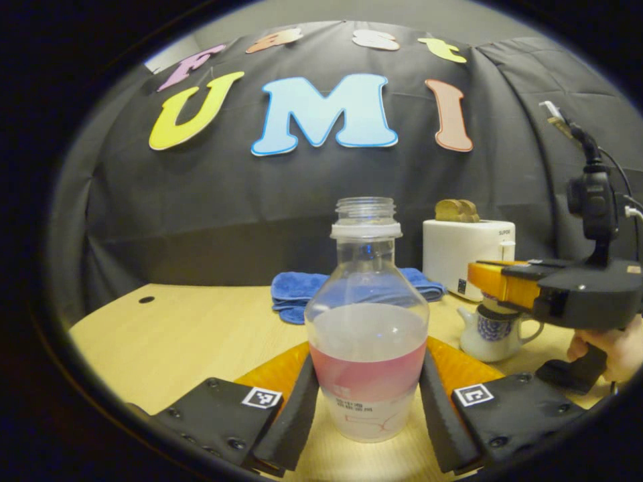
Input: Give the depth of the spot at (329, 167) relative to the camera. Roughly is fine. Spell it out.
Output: five hundred three millimetres
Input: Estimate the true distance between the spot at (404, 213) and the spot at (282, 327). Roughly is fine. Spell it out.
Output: four hundred ten millimetres
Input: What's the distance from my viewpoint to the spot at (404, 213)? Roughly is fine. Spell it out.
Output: five hundred six millimetres
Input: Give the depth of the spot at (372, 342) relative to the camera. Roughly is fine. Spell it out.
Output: seventy-eight millimetres
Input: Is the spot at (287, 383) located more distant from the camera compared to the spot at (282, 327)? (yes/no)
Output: no
